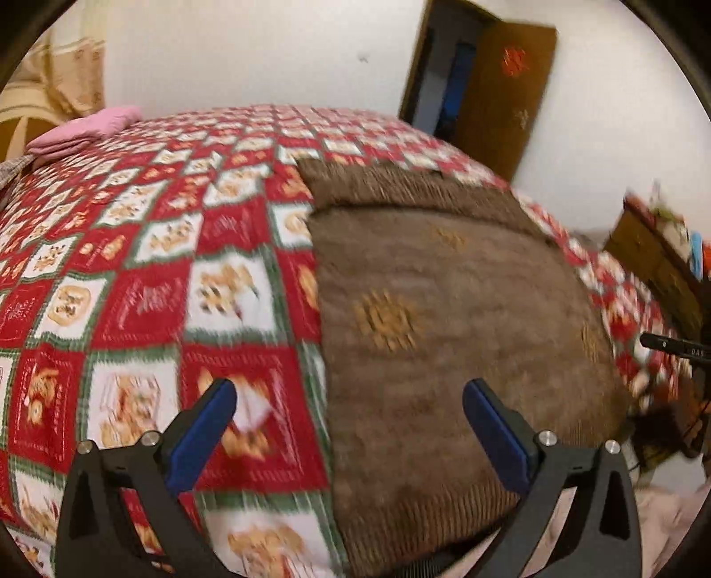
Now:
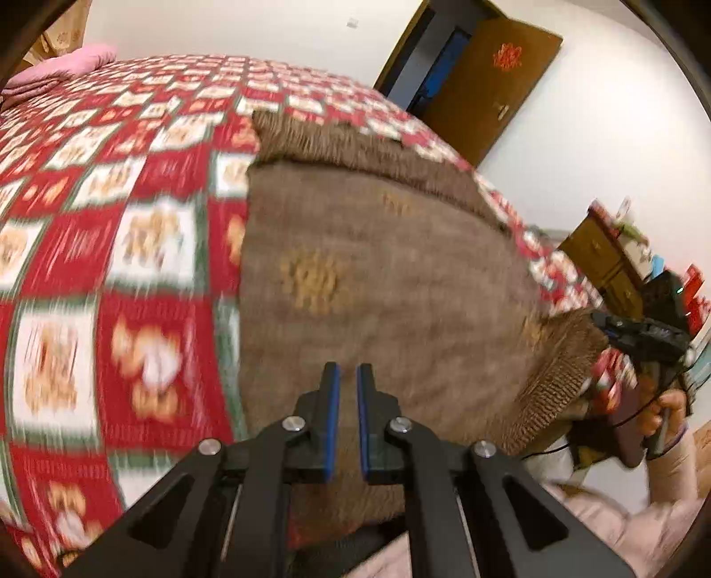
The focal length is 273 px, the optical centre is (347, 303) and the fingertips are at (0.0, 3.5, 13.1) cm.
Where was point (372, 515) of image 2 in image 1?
[461, 532]
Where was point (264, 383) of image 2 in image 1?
[352, 420]
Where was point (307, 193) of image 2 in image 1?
[366, 236]
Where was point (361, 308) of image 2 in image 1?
[435, 342]
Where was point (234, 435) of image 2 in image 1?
[326, 469]
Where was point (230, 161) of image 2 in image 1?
[287, 212]
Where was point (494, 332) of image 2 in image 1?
[555, 347]
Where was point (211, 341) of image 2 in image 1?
[300, 386]
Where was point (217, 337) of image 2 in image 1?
[305, 382]
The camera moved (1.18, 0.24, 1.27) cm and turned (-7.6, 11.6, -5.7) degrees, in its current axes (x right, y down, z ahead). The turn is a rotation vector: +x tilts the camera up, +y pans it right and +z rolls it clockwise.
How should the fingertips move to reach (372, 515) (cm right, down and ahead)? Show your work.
Same point in image 1: (461, 532)
Lens distortion: too large to triangulate
Estimated depth: about 11.7 cm
Right of the camera: about 1.4 cm
Down from the camera: about 11.7 cm
From the fingertips = (right, down, depth) - fingertips = (1.4, 11.7, 11.7) - (0.0, 3.5, 13.1) = (1.4, 8.2, -1.4) cm
Between the fingers? no
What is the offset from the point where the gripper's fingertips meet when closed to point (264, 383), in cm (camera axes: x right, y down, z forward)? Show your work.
Same point in image 1: (352, 420)
Lens distortion: too large to triangulate
Estimated depth: about 13.2 cm
Right of the camera: about -4.3 cm
Down from the camera: about 4.2 cm
From the fingertips = (right, down, depth) - fingertips = (-4.3, 4.2, 13.2) - (0.0, 3.5, 13.1) = (-4.3, 0.7, 0.1) cm
Between the fingers? maybe
